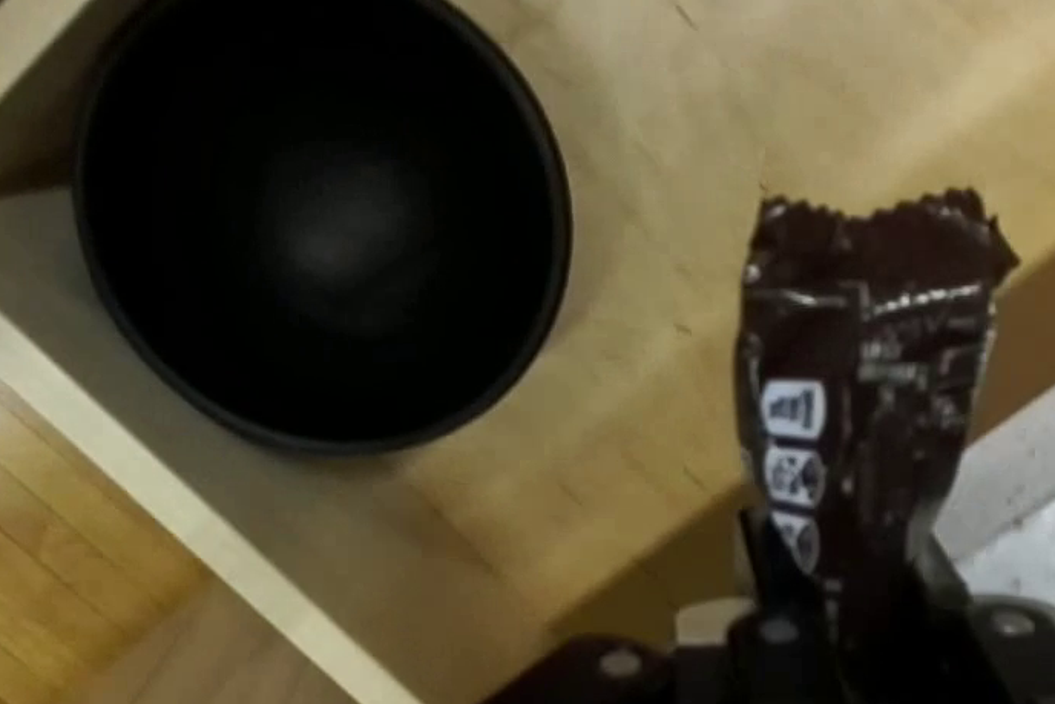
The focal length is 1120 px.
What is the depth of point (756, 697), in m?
0.11
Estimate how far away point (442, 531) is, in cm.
37.0
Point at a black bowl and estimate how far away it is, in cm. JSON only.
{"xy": [321, 190], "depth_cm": 32.0}
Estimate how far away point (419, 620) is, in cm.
32.3
